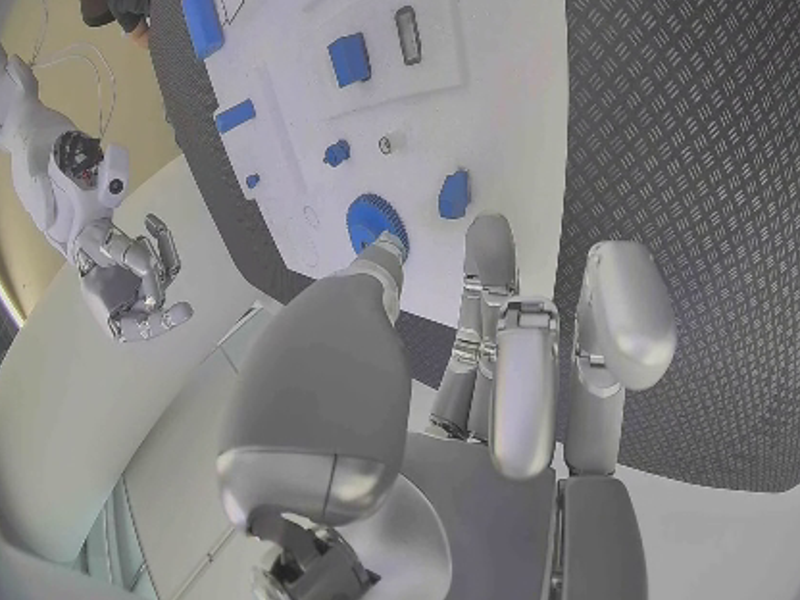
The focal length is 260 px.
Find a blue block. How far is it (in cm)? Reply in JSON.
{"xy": [347, 54], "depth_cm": 11.7}
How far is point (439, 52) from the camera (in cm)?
10.9
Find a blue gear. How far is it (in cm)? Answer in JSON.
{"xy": [370, 216], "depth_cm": 19.9}
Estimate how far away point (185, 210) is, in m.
1.001
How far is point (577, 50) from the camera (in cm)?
8.6
